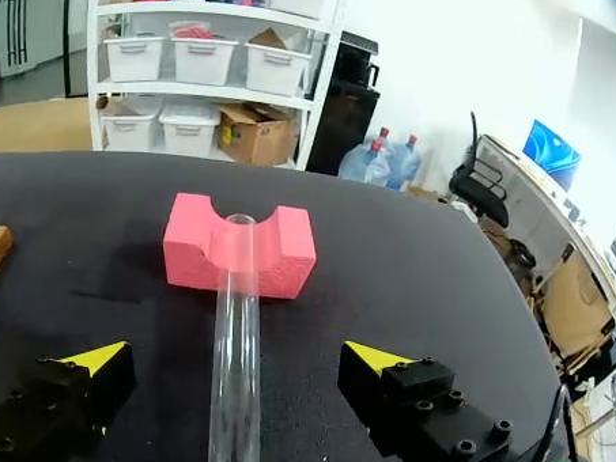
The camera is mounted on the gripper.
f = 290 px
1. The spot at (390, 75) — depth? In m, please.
About 1.741 metres.
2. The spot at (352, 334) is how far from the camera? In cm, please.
About 16.8 centimetres.
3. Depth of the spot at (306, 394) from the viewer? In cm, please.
About 13.0 centimetres.
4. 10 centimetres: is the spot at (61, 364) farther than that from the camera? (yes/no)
No.
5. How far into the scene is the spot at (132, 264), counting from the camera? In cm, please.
About 15.4 centimetres.
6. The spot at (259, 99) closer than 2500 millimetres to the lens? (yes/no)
Yes.
